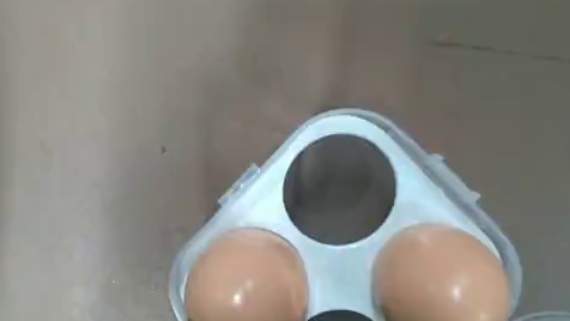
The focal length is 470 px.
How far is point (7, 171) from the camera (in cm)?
19.8
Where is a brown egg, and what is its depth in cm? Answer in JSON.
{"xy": [247, 298], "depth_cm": 14.0}
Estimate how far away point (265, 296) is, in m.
0.142
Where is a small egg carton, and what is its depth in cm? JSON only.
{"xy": [350, 181], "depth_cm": 19.2}
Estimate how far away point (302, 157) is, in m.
0.190
